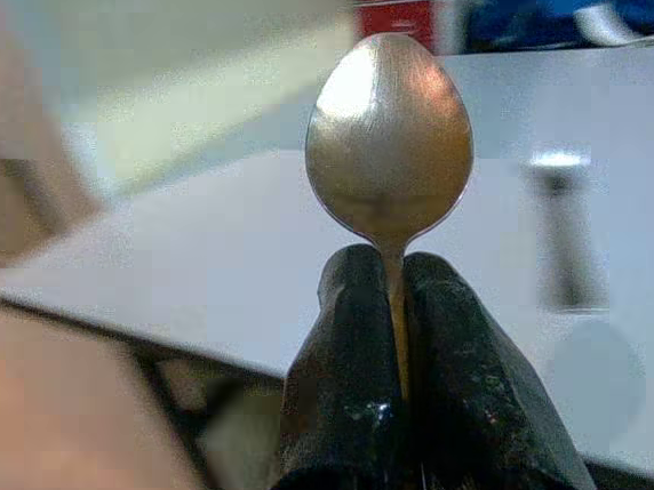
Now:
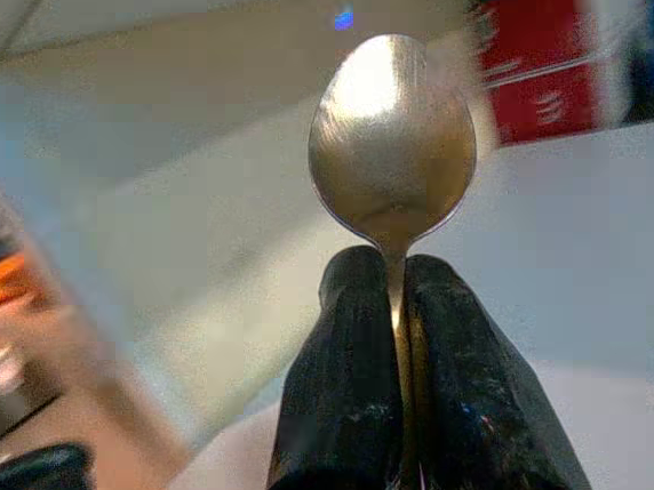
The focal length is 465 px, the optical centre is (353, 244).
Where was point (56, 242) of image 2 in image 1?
[17, 0]
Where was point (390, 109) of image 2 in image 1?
moved
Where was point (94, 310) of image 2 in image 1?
[51, 70]
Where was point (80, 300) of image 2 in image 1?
[39, 58]
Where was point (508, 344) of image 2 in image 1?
on the gripper
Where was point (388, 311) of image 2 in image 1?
on the gripper
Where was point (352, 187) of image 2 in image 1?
moved
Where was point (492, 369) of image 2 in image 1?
on the gripper
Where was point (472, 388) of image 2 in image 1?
on the gripper
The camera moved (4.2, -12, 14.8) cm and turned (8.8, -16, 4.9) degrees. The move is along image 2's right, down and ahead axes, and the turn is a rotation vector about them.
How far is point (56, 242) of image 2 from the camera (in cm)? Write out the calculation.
Match in image 1: (17, 0)
Lens distortion: small
Without the rotation = (17, 0) rotated by (-8.8, 16, -4.9) degrees = (185, 130)
Disparity in x = 185 - 56 = 129 px
Pixels from centre = 185 - 353 = -168 px
Depth = (focal length * move right - pixels from centre * move ahead) / disparity = (465 * 4.2 - (-168) * 14.8) / 129 = (1953 - (-2486.4)) / 129 = 4439.4 / 129 = 34.4 cm
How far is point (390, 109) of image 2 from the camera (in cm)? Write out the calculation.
Match in image 1: it moved, so can't triangulate
Depth by eye ≈ 10.9 cm
